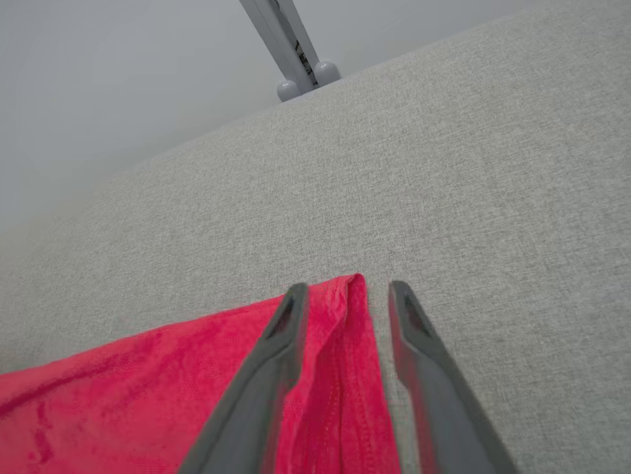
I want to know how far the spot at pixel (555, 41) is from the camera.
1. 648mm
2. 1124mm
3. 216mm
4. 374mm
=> 3.
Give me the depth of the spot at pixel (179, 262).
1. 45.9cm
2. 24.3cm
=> 2.
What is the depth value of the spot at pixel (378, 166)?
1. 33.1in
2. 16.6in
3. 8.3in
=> 3.
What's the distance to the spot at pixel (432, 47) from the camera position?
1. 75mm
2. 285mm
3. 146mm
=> 2.
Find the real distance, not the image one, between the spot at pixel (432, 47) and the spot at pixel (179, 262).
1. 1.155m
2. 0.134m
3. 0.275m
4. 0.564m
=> 3.
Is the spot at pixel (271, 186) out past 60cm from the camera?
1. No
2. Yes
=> 1.
